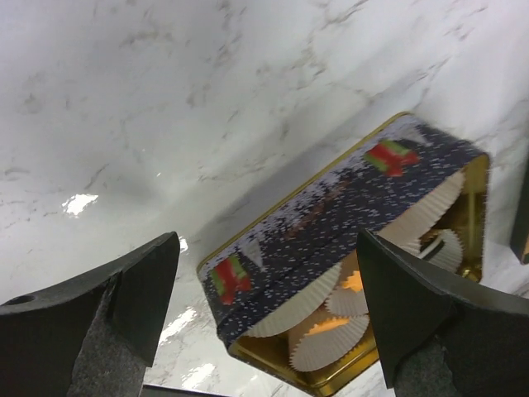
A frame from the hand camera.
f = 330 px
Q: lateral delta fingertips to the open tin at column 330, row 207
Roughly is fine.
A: 35mm to the right
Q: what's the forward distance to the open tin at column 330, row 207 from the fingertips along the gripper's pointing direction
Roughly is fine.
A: Around 29mm
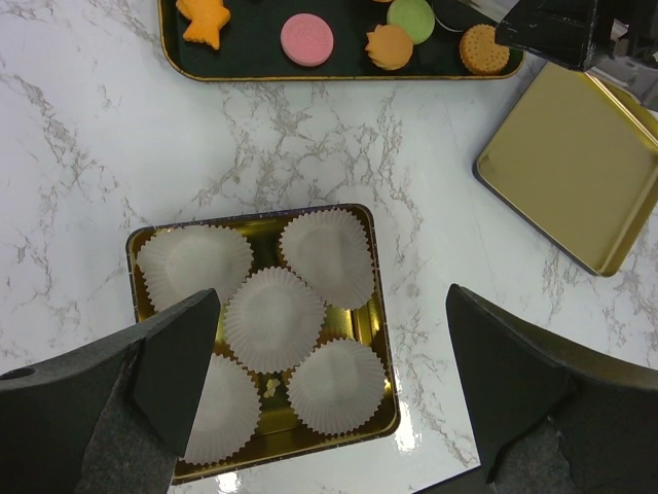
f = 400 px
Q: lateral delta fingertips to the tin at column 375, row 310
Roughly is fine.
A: 33mm to the right
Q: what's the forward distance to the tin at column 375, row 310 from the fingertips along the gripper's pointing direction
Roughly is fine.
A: Around 80mm
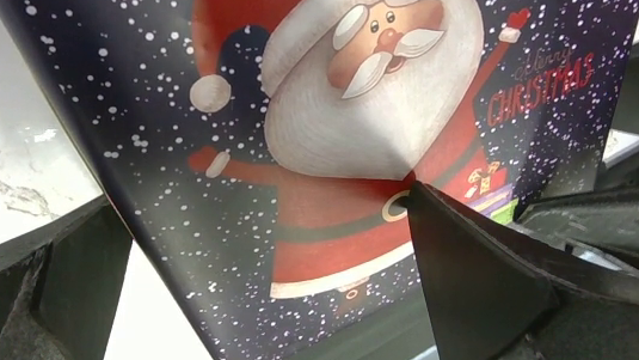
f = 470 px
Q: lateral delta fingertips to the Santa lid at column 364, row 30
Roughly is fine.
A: 22mm to the right
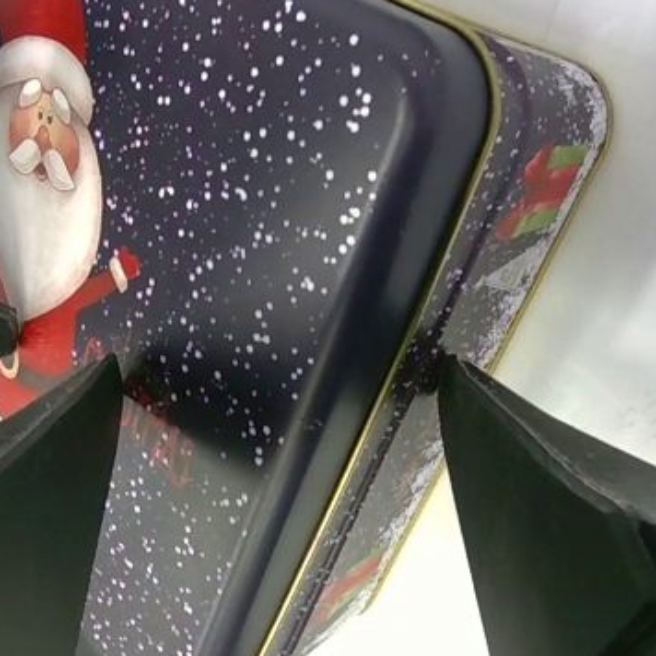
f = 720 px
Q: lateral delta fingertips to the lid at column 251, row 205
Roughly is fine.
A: 4mm to the left
